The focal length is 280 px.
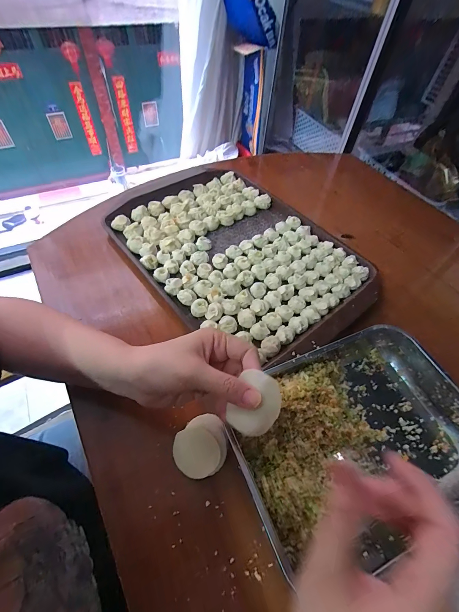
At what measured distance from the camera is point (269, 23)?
101.8 centimetres

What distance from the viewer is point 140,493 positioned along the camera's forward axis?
27.8 centimetres

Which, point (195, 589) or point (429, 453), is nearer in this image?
point (195, 589)

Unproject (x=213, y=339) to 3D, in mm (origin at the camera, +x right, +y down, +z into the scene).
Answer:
(-15, 31, 266)

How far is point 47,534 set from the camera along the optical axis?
252mm

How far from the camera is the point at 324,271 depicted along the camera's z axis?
1.460 ft

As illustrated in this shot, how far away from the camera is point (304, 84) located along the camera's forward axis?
41.52 inches

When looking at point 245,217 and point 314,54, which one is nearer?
point 245,217

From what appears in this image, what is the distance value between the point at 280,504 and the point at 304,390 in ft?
0.34

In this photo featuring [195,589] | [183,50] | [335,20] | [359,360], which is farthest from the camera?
[183,50]

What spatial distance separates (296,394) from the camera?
290 millimetres

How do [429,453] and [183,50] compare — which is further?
[183,50]

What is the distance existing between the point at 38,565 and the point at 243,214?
1.675 feet

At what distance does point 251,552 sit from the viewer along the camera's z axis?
25.1 cm

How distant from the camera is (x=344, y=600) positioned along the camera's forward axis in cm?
15.0

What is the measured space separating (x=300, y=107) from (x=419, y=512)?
133.5 centimetres

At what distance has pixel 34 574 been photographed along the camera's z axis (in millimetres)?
222

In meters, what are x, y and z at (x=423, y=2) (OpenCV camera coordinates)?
(0.461, -0.722, 0.671)

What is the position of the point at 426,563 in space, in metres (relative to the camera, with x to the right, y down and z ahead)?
(0.103, 0.134, 0.147)

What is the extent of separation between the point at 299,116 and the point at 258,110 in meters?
0.18

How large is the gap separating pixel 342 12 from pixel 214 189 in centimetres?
90.7

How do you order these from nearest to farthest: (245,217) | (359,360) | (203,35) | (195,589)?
(195,589), (359,360), (245,217), (203,35)

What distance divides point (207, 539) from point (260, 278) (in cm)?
31.4
